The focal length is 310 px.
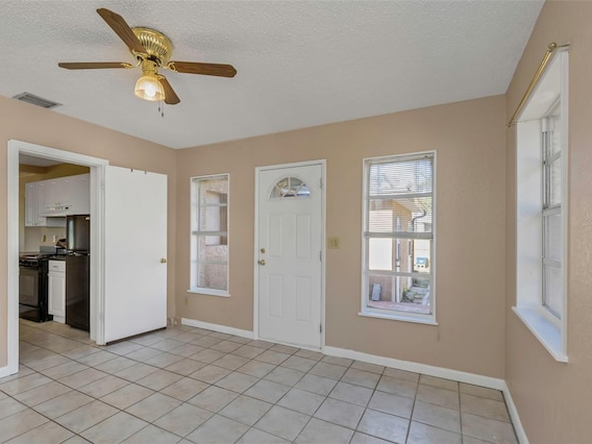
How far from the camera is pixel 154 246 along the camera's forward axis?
3.98 metres

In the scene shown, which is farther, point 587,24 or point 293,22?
point 293,22

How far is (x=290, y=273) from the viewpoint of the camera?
11.8 feet

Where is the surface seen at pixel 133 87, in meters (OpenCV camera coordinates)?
(-1.38, -1.14, 2.56)

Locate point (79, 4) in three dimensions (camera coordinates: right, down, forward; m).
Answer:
(-1.17, -1.17, 1.62)

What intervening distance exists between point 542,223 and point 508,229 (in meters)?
0.44

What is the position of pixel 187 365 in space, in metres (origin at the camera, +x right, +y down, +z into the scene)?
(-1.09, 1.43, 3.01)

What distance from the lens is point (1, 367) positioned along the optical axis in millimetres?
2650

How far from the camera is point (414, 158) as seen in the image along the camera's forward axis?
306 cm

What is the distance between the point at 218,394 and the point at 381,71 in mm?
2851

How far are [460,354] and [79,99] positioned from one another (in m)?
4.16

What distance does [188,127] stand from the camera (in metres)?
3.55

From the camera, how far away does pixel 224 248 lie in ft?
13.6

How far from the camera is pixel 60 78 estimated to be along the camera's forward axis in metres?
2.39

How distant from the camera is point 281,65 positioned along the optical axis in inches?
87.5

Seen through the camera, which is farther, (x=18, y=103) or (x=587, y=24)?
(x=18, y=103)

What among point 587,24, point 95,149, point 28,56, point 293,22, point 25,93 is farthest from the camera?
point 95,149

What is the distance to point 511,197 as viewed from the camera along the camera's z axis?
241cm

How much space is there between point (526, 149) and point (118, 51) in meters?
2.92

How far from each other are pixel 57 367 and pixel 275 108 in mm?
3277

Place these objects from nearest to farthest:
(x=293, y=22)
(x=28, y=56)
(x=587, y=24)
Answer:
(x=587, y=24)
(x=293, y=22)
(x=28, y=56)

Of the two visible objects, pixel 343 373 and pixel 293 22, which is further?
pixel 343 373

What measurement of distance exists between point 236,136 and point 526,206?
3.08 meters
